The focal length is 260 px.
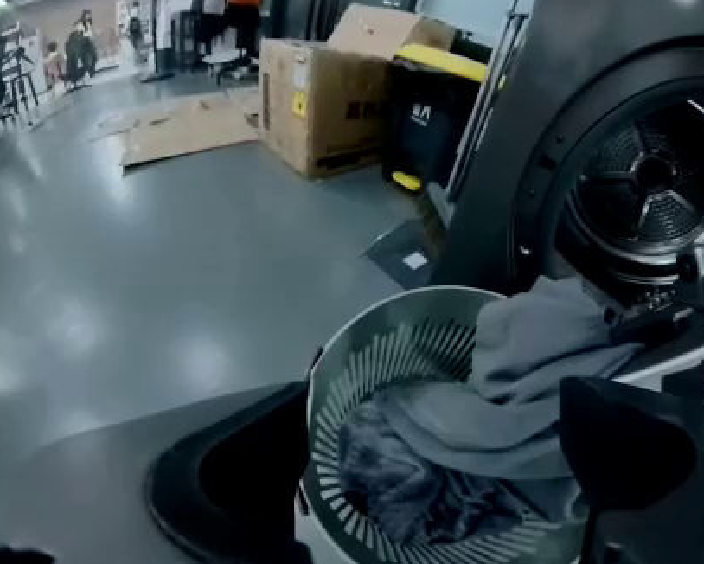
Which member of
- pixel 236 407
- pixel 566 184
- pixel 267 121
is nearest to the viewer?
pixel 236 407

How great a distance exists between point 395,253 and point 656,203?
0.743 meters

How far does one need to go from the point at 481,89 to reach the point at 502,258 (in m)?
0.414

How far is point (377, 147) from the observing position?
1103 mm

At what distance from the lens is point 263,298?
645mm

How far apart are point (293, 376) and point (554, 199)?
535 millimetres

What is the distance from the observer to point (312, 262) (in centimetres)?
73.4

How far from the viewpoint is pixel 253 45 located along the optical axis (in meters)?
2.191

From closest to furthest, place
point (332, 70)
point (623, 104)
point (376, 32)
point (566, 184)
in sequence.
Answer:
1. point (623, 104)
2. point (566, 184)
3. point (332, 70)
4. point (376, 32)

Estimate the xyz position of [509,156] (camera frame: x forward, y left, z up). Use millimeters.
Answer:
(235, -169, 141)

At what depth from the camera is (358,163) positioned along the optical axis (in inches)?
43.37

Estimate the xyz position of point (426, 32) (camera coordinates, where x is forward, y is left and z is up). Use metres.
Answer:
(0.777, -0.232, 1.028)

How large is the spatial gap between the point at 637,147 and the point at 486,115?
391mm

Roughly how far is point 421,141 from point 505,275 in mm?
739

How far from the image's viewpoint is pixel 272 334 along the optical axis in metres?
0.586

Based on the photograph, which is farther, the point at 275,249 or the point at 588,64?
the point at 275,249

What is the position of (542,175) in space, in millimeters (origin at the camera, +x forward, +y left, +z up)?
(223, -205, 118)

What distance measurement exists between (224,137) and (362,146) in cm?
72.7

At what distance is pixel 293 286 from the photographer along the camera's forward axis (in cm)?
67.7

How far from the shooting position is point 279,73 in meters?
0.847

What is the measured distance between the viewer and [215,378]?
1.684 feet

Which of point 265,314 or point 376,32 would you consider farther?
point 376,32

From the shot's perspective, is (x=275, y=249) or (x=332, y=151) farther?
(x=332, y=151)
